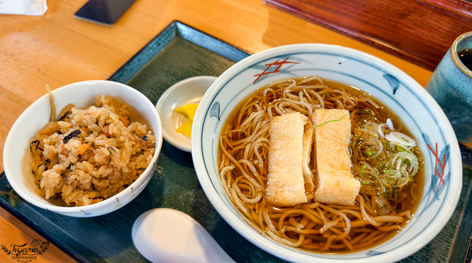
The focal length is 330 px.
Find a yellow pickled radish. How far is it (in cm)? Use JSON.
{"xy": [189, 115], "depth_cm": 29.0}
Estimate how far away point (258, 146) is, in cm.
25.0
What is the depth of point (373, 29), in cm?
34.9
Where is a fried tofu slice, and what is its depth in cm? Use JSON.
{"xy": [334, 158], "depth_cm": 22.9}
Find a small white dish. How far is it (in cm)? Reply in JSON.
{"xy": [178, 100], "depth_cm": 30.8}
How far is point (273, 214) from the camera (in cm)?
22.7
